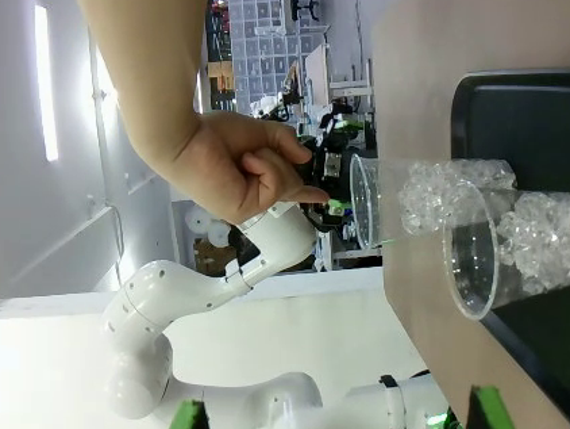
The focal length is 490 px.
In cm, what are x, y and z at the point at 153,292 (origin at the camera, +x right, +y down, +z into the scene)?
(-21.9, 12.8, 77.5)

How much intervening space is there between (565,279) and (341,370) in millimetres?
1765

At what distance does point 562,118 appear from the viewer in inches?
13.07

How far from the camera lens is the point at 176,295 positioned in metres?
0.784

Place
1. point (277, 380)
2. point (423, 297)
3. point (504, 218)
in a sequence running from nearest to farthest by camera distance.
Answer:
point (504, 218)
point (423, 297)
point (277, 380)

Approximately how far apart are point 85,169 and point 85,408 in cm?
206.1

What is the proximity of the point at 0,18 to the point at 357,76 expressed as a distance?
339.6 cm

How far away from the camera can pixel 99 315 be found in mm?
1791

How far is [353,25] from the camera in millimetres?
4644

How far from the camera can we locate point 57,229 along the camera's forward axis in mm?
2885

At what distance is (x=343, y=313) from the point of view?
1.895m

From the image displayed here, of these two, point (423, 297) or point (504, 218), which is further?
point (423, 297)

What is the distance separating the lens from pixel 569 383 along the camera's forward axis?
1.105ft

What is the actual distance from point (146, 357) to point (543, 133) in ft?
2.295

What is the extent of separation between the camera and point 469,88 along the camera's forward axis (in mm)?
488

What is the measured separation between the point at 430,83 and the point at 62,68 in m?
3.113

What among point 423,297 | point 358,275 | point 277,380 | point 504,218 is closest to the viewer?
point 504,218

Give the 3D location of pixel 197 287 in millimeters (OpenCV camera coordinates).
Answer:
(-148, 122, 799)

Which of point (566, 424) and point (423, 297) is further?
point (423, 297)

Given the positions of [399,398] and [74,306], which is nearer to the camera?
[399,398]

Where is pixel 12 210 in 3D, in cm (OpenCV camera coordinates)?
(-149.1, -4.8, 236.7)

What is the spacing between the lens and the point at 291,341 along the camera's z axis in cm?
189.8

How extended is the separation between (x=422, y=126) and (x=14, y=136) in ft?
8.131
